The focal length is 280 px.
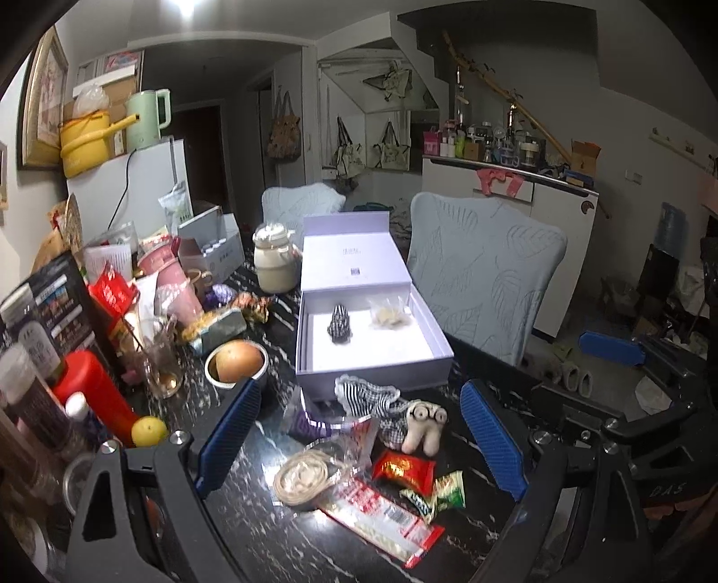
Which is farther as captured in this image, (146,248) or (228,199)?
(228,199)

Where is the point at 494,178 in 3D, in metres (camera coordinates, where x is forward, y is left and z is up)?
(1.316, -0.774, 0.714)

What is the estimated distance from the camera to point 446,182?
1.60 m

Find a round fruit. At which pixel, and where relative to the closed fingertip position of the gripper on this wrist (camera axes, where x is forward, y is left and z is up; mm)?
[236,361], offset (209, 164, -43)

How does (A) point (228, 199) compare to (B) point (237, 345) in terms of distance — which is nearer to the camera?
(B) point (237, 345)

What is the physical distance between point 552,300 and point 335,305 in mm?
1493

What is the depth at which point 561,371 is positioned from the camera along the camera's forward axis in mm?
1204

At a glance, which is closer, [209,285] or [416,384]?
[416,384]

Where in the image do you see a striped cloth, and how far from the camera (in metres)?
(366,399), 0.316 metres

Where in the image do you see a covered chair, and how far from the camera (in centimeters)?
[485,269], 65.0 centimeters

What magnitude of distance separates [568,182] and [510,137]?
58.9 cm

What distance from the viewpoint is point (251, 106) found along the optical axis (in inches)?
97.79

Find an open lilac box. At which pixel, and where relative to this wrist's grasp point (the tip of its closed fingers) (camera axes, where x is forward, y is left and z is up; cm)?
(442, 348), offset (27.3, -12.9, -3.3)

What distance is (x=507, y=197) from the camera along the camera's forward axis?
4.397 feet

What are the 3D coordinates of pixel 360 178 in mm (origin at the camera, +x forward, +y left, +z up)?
(2263, -20, 1108)

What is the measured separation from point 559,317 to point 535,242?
1196 mm

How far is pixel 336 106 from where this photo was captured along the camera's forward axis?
180.2 centimetres

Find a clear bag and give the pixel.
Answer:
(389, 316)

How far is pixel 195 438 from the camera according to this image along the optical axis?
6.8 centimetres

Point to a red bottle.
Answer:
(97,393)

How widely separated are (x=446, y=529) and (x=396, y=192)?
241.7cm

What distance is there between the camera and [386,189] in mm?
2335

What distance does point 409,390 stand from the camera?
38.6 centimetres
